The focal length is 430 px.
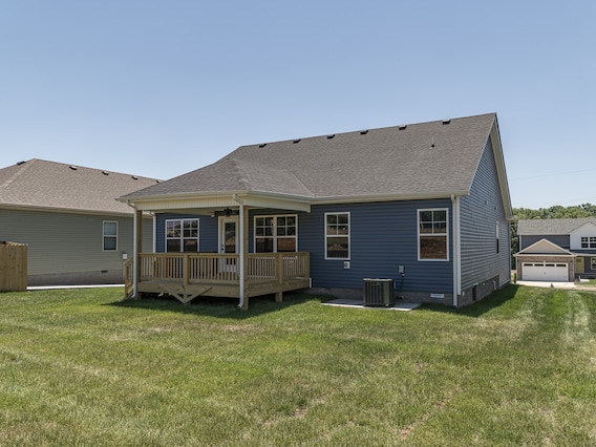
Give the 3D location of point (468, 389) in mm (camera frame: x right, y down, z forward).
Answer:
(1998, 1947, 4986)

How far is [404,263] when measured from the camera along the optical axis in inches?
479

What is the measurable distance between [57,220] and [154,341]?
1306 centimetres

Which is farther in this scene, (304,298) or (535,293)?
(535,293)

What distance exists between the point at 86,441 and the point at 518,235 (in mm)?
56156

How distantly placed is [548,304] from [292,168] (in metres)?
9.54

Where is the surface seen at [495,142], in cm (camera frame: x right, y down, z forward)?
(719, -296, 1545)

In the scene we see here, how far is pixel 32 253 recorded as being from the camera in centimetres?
1718

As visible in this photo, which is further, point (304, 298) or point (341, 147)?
point (341, 147)

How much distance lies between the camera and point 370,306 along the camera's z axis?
11401mm

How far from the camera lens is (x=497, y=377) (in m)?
5.45

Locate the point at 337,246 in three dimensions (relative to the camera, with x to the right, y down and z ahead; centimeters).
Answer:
(122, 69, 1325)

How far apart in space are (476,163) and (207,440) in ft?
36.2

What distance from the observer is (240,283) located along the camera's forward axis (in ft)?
35.5

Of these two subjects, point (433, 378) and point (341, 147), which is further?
point (341, 147)

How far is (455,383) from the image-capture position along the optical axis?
5.23 metres

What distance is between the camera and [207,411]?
4.33 m

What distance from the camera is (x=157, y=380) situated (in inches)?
210

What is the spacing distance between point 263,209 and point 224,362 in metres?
8.54

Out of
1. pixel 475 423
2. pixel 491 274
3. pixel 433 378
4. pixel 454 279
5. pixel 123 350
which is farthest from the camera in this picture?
pixel 491 274

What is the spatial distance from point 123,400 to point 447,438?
3309mm

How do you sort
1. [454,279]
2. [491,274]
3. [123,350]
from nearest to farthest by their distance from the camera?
[123,350] → [454,279] → [491,274]

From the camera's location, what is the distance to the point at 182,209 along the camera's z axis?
1236 centimetres
